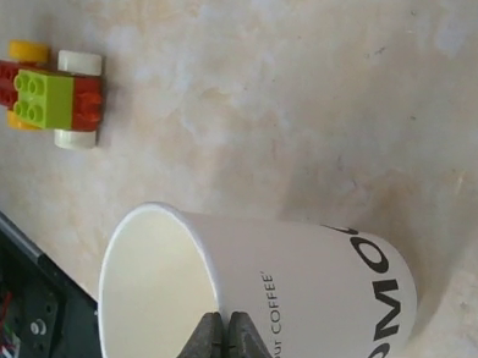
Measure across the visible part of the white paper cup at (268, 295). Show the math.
Physical span ≈ 13.1 cm
Edge pixels: (99, 304), (415, 289)
Span in pixels = √((415 - 99)² + (304 - 289)²) = 316 px
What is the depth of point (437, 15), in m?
0.215
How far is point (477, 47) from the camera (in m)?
0.207
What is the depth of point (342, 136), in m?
0.250
